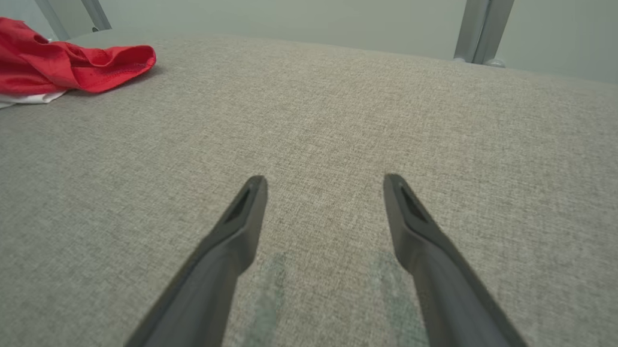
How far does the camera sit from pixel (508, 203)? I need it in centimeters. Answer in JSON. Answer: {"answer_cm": 13.2}
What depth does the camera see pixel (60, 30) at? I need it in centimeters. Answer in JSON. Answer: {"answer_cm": 65.5}
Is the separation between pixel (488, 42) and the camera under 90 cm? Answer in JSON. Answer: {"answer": true}
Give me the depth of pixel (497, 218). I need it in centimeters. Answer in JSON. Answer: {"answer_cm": 12.7}
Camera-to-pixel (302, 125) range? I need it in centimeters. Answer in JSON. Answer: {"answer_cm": 18.8}
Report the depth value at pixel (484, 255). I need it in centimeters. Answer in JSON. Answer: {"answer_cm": 11.7}
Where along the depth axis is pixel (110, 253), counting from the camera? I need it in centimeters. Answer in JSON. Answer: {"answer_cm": 13.7}
